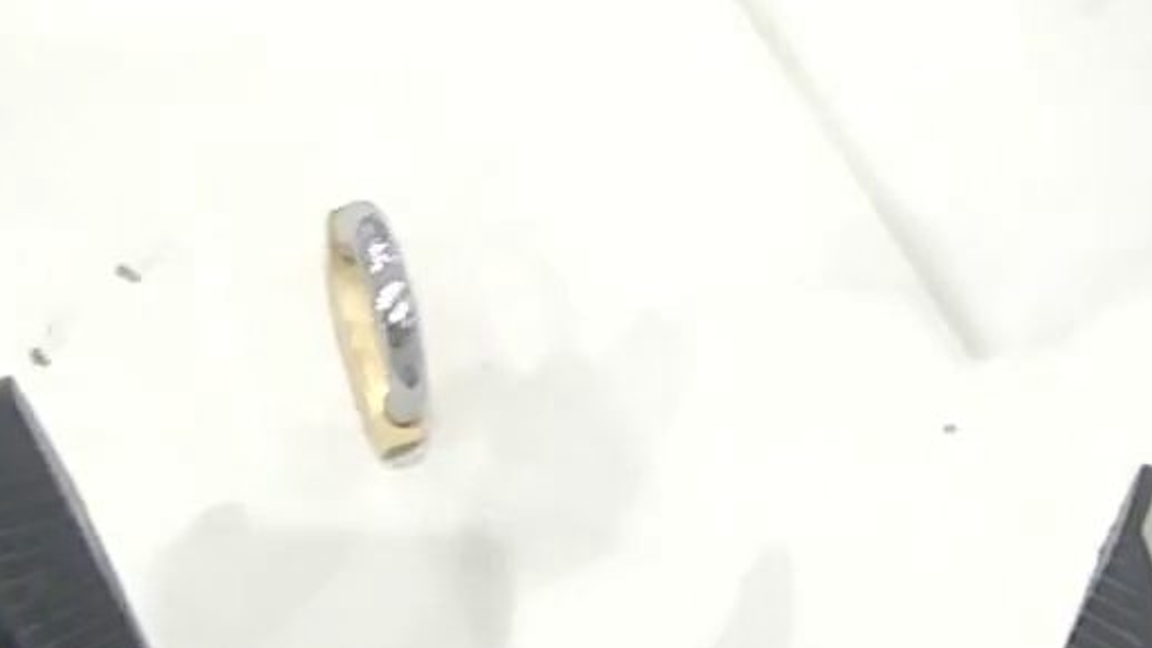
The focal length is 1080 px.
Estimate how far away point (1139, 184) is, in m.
0.28
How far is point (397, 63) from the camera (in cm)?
23.3
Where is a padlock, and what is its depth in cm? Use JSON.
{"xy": [379, 335], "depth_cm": 20.0}
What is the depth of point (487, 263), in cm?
23.5
